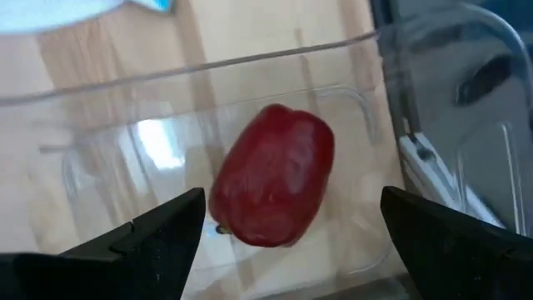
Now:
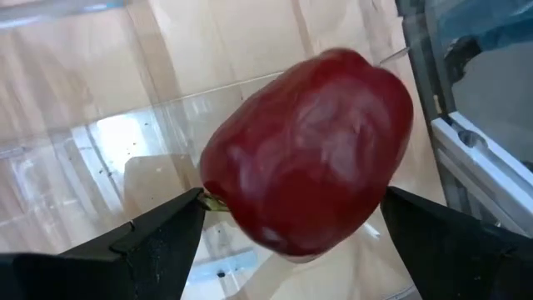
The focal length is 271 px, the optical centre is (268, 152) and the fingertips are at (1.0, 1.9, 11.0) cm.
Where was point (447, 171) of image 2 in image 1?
[408, 177]
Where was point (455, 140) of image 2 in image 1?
[414, 155]
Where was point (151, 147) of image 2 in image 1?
[193, 139]
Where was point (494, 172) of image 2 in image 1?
[433, 179]
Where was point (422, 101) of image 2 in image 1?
[393, 122]
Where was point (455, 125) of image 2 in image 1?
[418, 143]
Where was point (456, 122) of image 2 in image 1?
[419, 141]
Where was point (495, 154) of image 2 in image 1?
[439, 167]
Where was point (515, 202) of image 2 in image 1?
[442, 199]
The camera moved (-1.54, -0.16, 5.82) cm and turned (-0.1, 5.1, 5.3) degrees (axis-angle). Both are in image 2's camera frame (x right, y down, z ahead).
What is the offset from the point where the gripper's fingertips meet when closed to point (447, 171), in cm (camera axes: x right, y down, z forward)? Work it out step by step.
In image 1: (408, 177)
Lens distortion: small
Without the rotation = (408, 177) rotated by (0.1, -5.1, -5.3) degrees = (380, 164)
Shift in x = 380 − 447 = -67 px
Pixels from centre = 380 − 268 = 112 px
Depth = (focal length × move right − pixels from centre × move ahead) ÷ shift = (271 × (-1.54) − 112 × 5.82) ÷ (-67) = (-417.34 − 651.84) ÷ (-67) = -1069.18 ÷ (-67) = 16.0 cm
Right of the camera = (x − centre x) × depth ÷ focal length = (447 − 268) × 16.0 ÷ 271 = 10.6 cm
Down from the camera = (y − centre y) × depth ÷ focal length = (171 − 152) × 16.0 ÷ 271 = 1.1 cm
Offset = (right, down, depth) − fingertips = (10.6, 1.1, 16.0) − (1.0, 1.9, 11.0) = (9.6, -0.8, 5.0) cm
Would the fingertips close on that exact spot? no
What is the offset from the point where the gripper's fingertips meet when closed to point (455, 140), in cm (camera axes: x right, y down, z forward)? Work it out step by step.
In image 1: (414, 155)
Lens distortion: small
Without the rotation = (414, 155) rotated by (0.1, -5.1, -5.3) degrees = (384, 143)
Shift in x = 384 − 455 = -71 px
Pixels from centre = 384 − 268 = 116 px
Depth = (focal length × move right − pixels from centre × move ahead) ÷ shift = (271 × (-1.54) − 116 × 5.82) ÷ (-71) = (-417.34 − 675.12) ÷ (-71) = -1092.46 ÷ (-71) = 15.4 cm
Right of the camera ≈ 10.8 cm
Down from the camera ≈ -0.7 cm
Offset = (right, down, depth) − fingertips = (10.8, -0.7, 15.4) − (1.0, 1.9, 11.0) = (9.8, -2.6, 4.4) cm
Would the fingertips close on that exact spot? no
